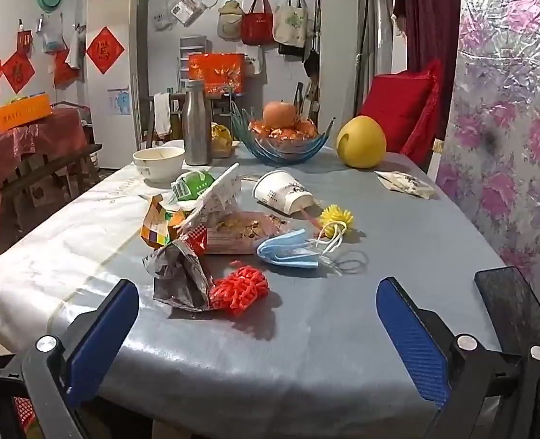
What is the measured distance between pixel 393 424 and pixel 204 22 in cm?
287.5

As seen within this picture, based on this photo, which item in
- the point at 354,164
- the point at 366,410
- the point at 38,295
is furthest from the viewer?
the point at 354,164

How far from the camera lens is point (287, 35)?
2.208 metres

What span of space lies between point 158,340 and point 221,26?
268.8 centimetres

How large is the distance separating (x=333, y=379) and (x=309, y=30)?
2694 millimetres

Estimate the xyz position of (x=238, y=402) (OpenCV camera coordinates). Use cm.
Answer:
(-2.4, 14.8, 20.3)

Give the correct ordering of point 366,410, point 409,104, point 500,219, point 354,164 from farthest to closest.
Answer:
point 409,104, point 354,164, point 500,219, point 366,410

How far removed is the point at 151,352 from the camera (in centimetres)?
21.9

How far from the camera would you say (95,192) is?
1.960 feet

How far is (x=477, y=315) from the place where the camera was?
0.832 feet

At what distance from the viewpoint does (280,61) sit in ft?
7.604

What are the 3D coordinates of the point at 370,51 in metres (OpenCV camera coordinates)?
(0.891, -1.437, 2.144)

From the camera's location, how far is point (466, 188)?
1.918 ft

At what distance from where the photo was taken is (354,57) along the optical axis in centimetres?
218.5

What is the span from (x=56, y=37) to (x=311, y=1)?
2.627 metres

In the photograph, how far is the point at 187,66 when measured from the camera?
2.270 meters

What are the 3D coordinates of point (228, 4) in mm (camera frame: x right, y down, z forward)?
(-364, -1921, 2107)

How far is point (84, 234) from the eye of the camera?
426mm

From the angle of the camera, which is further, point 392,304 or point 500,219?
point 500,219

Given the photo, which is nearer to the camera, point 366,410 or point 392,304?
point 392,304

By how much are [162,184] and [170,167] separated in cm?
4.0

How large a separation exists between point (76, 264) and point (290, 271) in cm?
29.6

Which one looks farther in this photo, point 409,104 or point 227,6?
point 227,6
